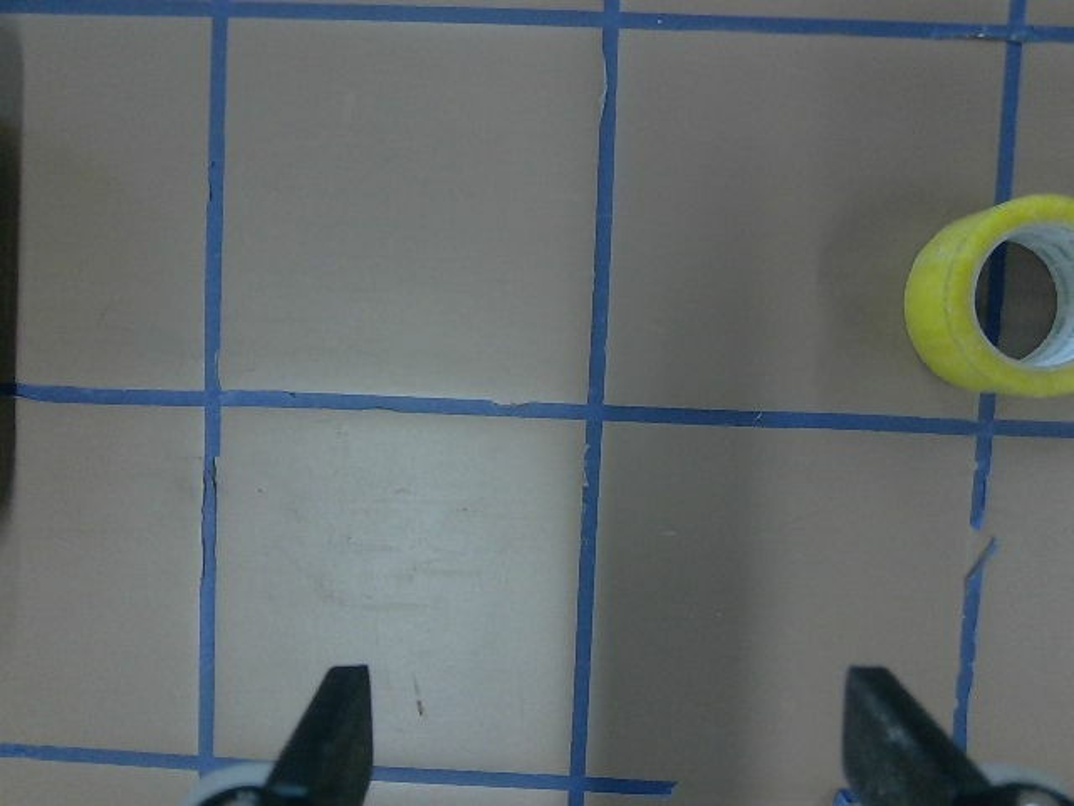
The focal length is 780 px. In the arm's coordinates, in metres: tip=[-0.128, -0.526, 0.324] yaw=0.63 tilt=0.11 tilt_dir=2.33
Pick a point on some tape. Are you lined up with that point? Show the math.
Tape: pixel (945, 331)
Where the gripper would land: (573, 492)
Gap right in the picture: about 0.210 m
Gap up in the picture: about 0.092 m
Picture right, in the arm's axes = (cos(yaw), sin(yaw)) = (cos(0.63), sin(0.63)) = (0.808, 0.589)
Picture up, in the arm's axes = (-sin(yaw), cos(yaw)) = (-0.589, 0.808)
Move = gap right * picture right + gap up * picture up = 0.210 * (0.808, 0.589) + 0.092 * (-0.589, 0.808) = (0.115, 0.198) m
Target = tip + move = (-0.128, -0.526) + (0.115, 0.198) = (-0.013, -0.328) m
Distance to move = sqrt(0.115^2 + 0.198^2) = 0.229 m
Lined up (within 0.02 m)? 0.229 >= 0.02, so no
